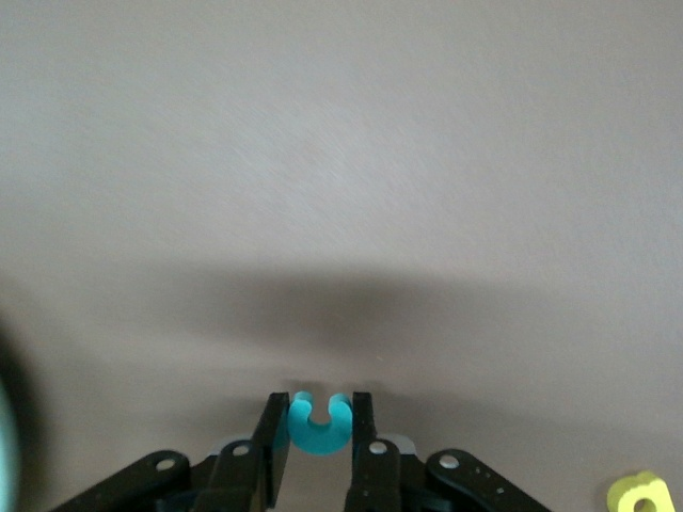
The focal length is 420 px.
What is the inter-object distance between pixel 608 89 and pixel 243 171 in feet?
0.526

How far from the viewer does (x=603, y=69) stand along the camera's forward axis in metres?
0.175

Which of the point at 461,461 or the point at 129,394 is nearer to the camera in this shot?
the point at 461,461

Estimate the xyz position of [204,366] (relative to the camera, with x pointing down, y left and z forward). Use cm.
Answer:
(4.6, 6.2, 18.1)

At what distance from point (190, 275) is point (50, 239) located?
62mm

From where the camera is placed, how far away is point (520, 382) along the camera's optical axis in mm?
184

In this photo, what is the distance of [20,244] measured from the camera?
0.176 metres

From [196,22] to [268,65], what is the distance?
3.4 centimetres

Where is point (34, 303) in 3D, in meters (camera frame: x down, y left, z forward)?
(0.019, 0.134, 0.177)

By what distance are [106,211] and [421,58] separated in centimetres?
14.9

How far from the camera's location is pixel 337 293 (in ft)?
0.590

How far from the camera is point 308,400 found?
0.152 metres

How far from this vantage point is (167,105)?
0.569 feet

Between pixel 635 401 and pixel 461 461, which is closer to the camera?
pixel 461 461

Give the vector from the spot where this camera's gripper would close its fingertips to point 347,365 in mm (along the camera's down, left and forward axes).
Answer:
(-16, -11, 18)

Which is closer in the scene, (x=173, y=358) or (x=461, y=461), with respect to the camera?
(x=461, y=461)

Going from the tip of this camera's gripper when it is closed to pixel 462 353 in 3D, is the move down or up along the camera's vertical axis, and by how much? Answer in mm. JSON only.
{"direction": "up", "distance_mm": 21}

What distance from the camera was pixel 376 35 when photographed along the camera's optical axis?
17.3cm

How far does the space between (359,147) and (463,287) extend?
0.075 meters

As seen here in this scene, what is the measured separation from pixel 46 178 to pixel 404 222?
15.4 cm

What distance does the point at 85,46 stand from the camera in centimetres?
17.1

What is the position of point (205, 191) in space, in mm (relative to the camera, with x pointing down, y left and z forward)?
(-30, 59, 176)

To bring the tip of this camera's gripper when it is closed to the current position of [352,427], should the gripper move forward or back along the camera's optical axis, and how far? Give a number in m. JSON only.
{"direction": "back", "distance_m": 0.029}

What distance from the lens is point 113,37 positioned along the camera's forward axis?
17.1 centimetres

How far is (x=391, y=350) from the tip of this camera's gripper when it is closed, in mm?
42
